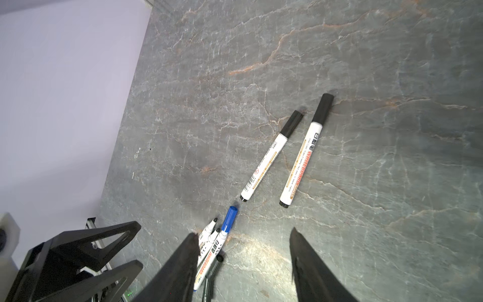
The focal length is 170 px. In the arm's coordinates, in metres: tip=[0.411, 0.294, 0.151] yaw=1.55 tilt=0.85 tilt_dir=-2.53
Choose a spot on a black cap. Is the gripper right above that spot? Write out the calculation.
Black cap: at (295, 117)
Spot straight below the gripper: (304, 208)
Error right in the image: about -0.001 m
Error up in the image: about 0.104 m
Image right, in the arm's axes = (cos(yaw), sin(yaw)) = (cos(1.55), sin(1.55)) = (0.021, 1.000)
Image up, in the arm's axes = (-sin(yaw), cos(yaw)) = (-1.000, 0.021)
Move = error right * image right + error up * image up = -0.001 * (0.021, 1.000) + 0.104 * (-1.000, 0.021) = (-0.104, 0.001) m
New position = tip + move = (0.411, 0.294) + (-0.104, 0.001) = (0.307, 0.295) m
Length of the move = sqrt((-0.104)^2 + 0.001^2) = 0.104 m
Lined up (within 0.02 m)? 0.104 >= 0.02, so no
